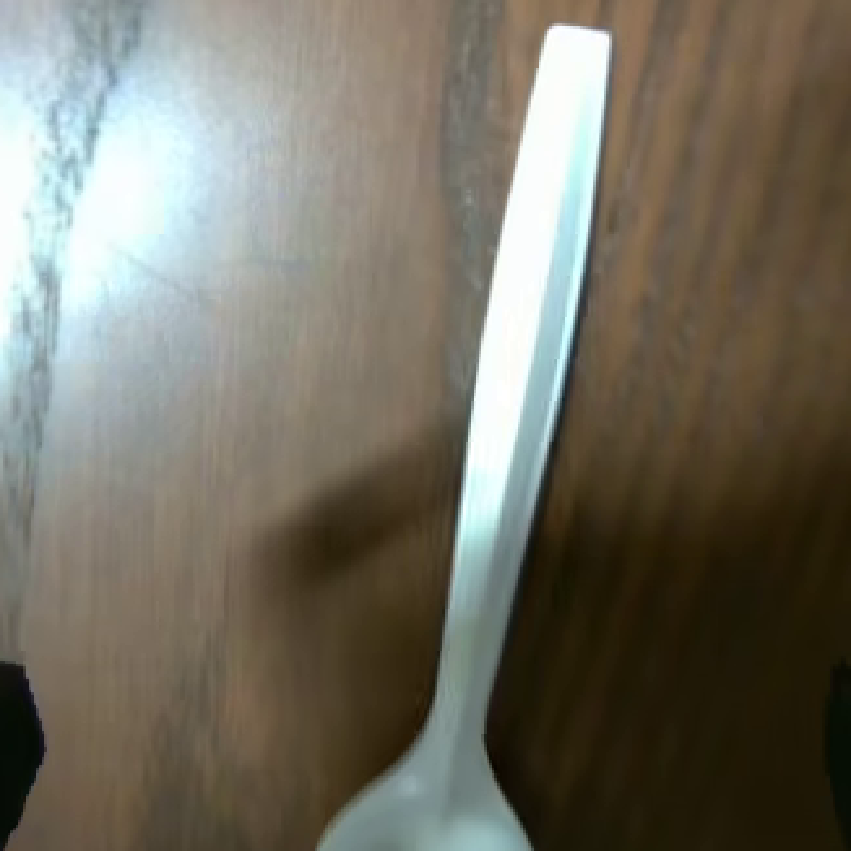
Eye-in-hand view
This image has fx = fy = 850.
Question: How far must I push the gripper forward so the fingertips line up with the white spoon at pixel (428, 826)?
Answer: 0.9 inches.

